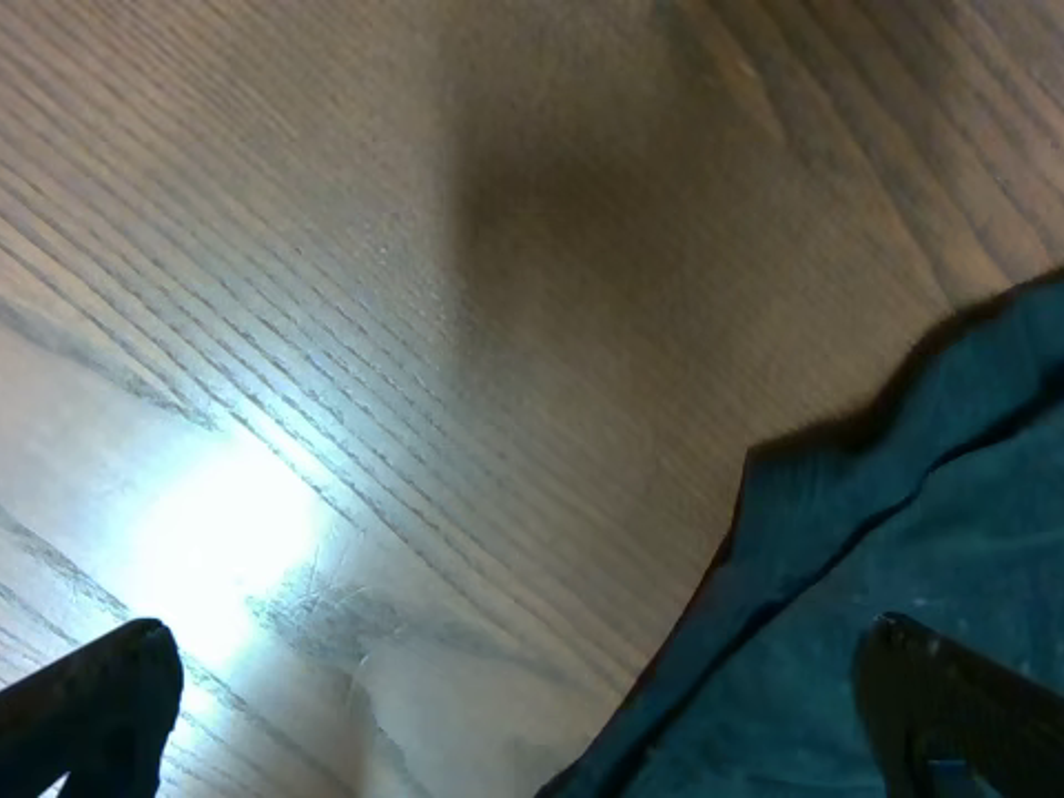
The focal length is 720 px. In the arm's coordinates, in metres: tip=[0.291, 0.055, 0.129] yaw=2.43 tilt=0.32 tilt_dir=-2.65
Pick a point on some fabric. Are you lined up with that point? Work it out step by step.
Fabric: pixel (1018, 519)
Going straight down, the gripper lands at: (466, 434)
Offset right in the image ≈ 0.198 m
Offset up in the image ≈ -0.033 m
Image right, in the arm's axes = (cos(yaw), sin(yaw)) = (cos(2.43), sin(2.43)) = (-0.757, 0.653)
Image up, in the arm's axes = (-sin(yaw), cos(yaw)) = (-0.653, -0.757)
Move = offset right · image right + offset up · image up = 0.198 · (-0.757, 0.653) + (-0.033) · (-0.653, -0.757) = (-0.128, 0.154) m
New position = tip + move = (0.291, 0.055) + (-0.128, 0.154) = (0.163, 0.209) m
Distance to move = √((-0.128)² + 0.154²) = 0.200 m
Lined up (within 0.02 m)? 0.200 ≥ 0.02, so no
